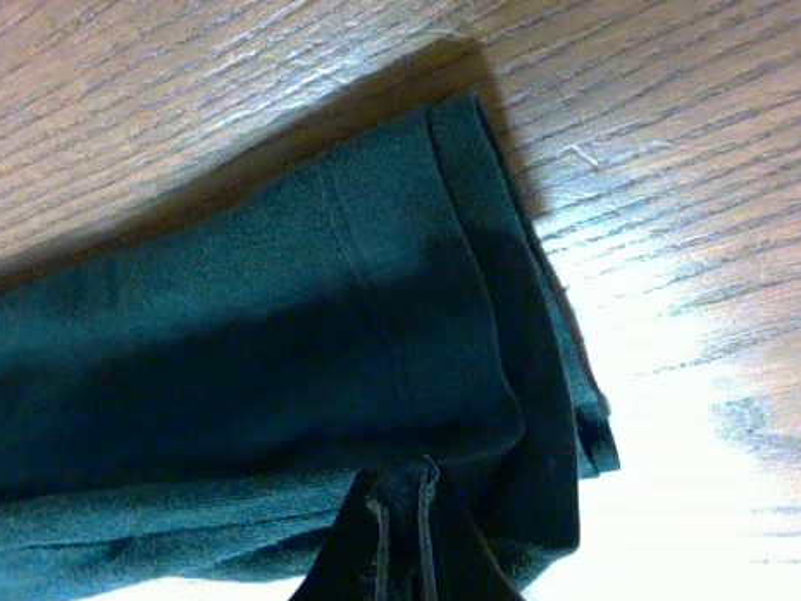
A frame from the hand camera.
The TCP reaches the shirt near [369, 328] after a tool-frame translation of 0 in left, 0 in up and 2 in forward.
